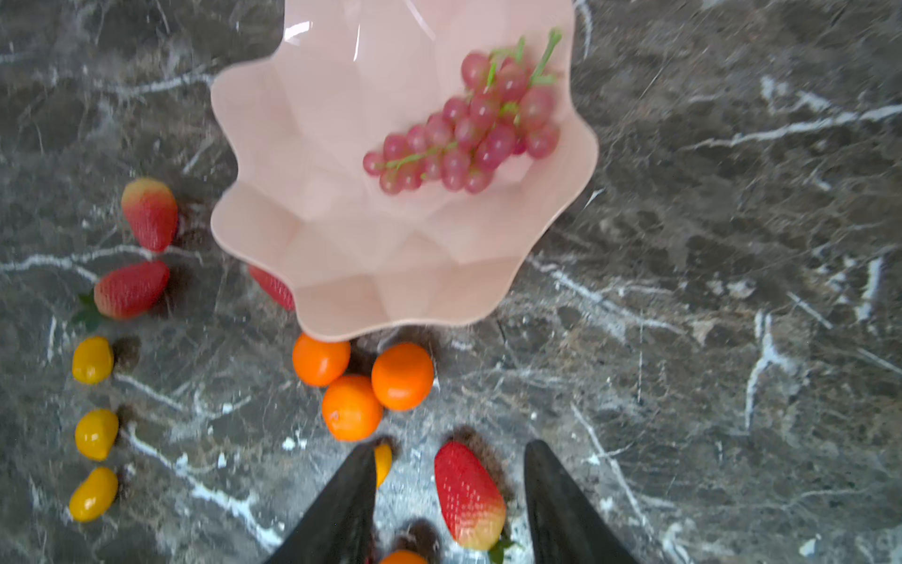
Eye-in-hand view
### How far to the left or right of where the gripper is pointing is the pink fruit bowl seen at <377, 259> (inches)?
Left 2.1 inches

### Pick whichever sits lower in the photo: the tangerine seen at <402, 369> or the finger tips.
The finger tips

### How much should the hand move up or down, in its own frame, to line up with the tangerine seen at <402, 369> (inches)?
Down 2.3 inches

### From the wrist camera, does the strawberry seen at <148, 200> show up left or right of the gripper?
Left

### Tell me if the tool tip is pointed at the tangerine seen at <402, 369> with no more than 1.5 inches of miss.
Nope

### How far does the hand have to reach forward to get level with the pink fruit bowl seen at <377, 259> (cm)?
15.8 centimeters

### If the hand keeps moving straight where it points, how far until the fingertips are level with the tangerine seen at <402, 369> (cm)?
10.2 centimeters

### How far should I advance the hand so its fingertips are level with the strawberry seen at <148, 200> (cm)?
21.1 centimeters

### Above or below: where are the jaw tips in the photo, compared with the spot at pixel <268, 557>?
Above

